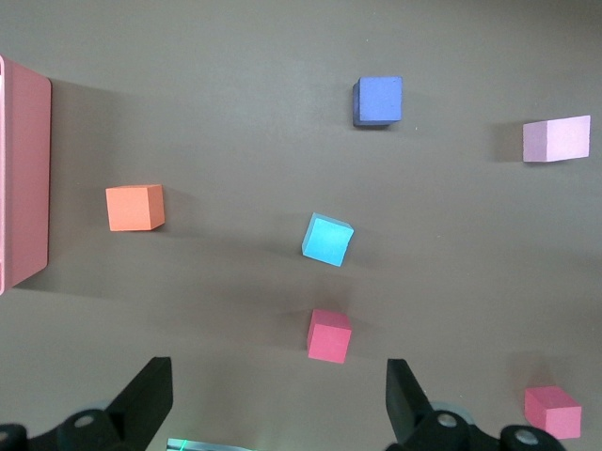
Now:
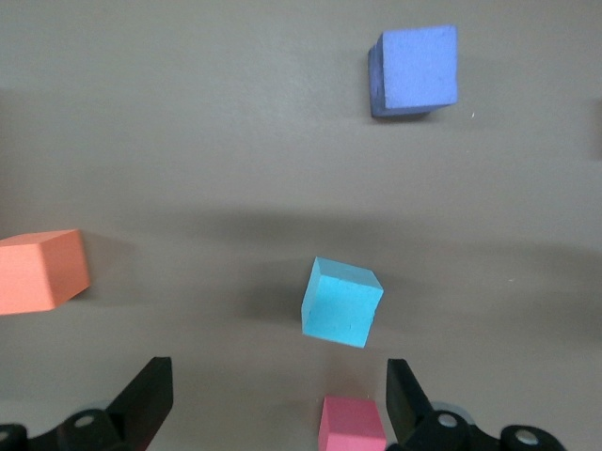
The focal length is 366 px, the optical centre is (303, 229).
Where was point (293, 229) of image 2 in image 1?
[300, 193]
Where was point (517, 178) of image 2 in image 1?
[444, 169]
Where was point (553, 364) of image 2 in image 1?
[466, 296]
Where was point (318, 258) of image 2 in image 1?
[314, 213]
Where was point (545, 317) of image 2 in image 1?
[460, 263]
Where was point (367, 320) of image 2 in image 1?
[342, 249]
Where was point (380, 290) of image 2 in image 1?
[351, 230]
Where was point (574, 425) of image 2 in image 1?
[478, 340]
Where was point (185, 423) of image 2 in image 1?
[218, 323]
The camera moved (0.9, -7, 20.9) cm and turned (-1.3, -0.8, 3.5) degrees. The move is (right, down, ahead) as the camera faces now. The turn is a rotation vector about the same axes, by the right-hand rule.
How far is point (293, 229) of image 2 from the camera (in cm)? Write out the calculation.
Match in image 1: (300, 193)
Lens distortion: small
With the camera's turn undone = (300, 193) rotated by (1.3, 0.8, -3.5) degrees = (303, 185)
Disparity in y = 185 - 229 = -44 px
Pixels from centre = 185 - 229 = -44 px
Depth = (focal length * move down - pixels from centre * move ahead) / disparity = (366 * (-7) - (-44) * 20.9) / (-44) = (-2562 - (-919.6)) / (-44) = -1642.4 / (-44) = 37.3 cm
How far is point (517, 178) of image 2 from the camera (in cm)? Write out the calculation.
Match in image 1: (444, 169)
Lens distortion: small
With the camera's turn undone = (444, 169) rotated by (1.3, 0.8, -3.5) degrees = (446, 151)
Disparity in x = 446 - 517 = -71 px
Pixels from centre = 446 - 303 = 143 px
Depth = (focal length * move right - pixels from centre * move ahead) / disparity = (366 * 0.9 - 143 * 20.9) / (-71) = (329.4 - 2988.7) / (-71) = -2659.3 / (-71) = 37.5 cm
